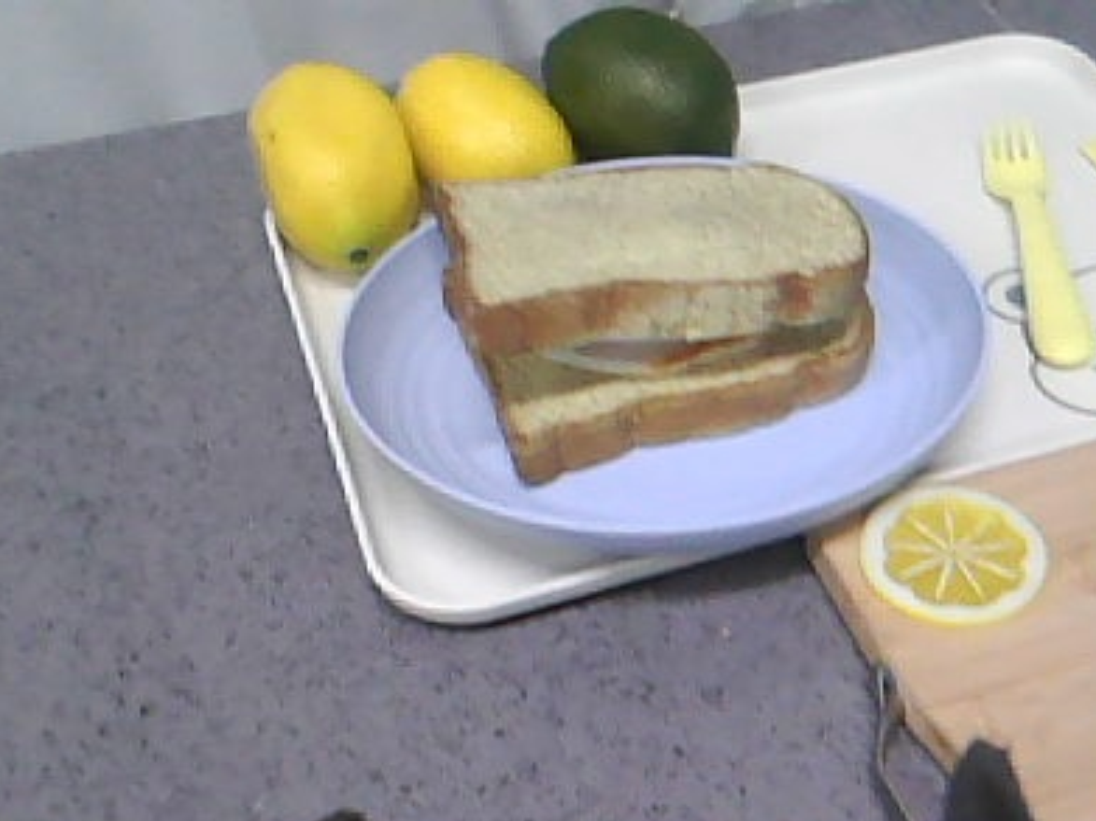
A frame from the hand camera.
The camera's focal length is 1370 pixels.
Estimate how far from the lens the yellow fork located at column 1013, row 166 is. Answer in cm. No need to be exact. approx. 59 cm
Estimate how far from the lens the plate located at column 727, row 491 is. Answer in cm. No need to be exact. approx. 46 cm
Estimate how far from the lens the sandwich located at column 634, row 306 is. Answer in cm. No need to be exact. approx. 43 cm
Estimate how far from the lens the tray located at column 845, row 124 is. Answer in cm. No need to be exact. approx. 63 cm
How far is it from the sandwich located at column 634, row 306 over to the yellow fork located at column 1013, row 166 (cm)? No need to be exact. approx. 24 cm
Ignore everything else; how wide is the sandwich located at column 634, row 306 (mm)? approx. 134 mm
